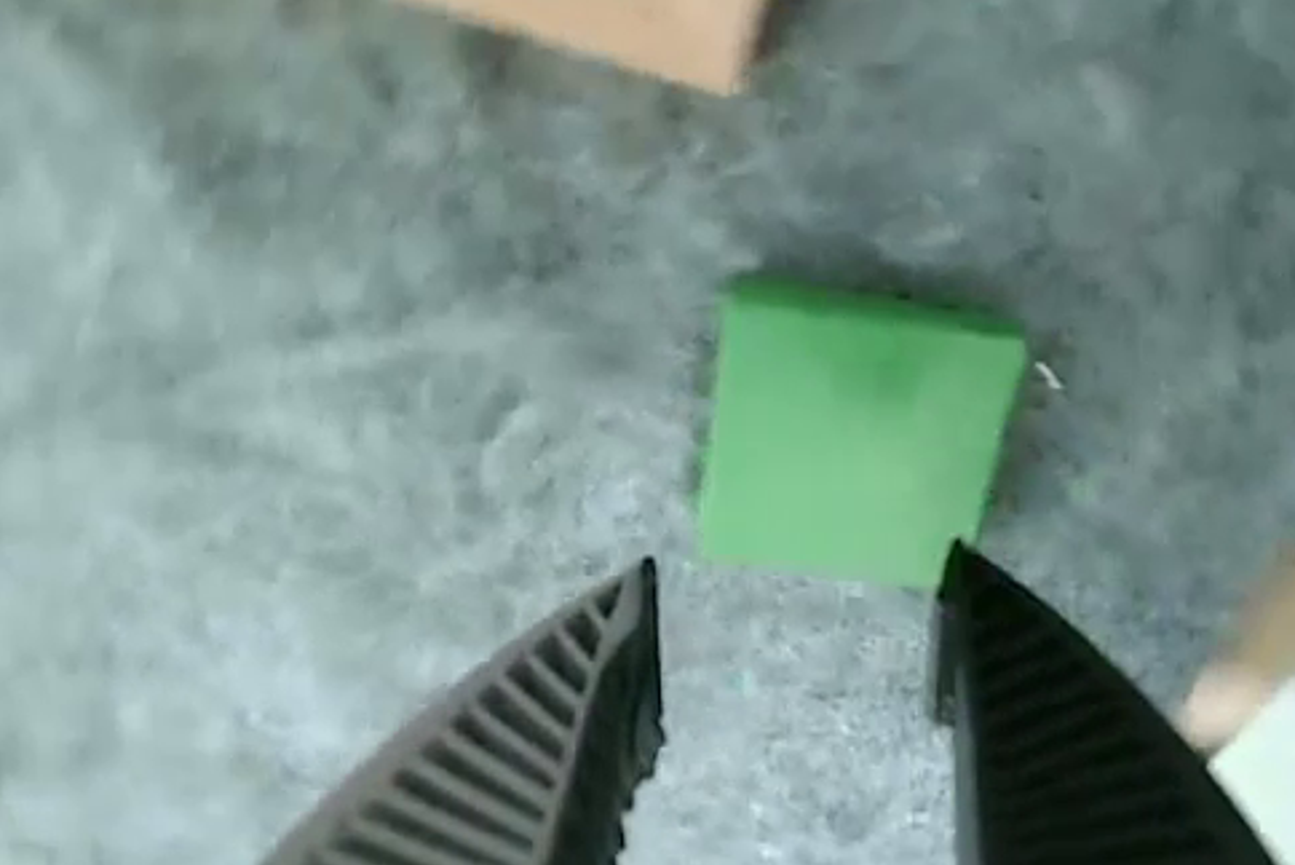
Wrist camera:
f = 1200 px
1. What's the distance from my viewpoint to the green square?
about 14.9 centimeters
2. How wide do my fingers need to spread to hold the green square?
about 3.5 centimeters
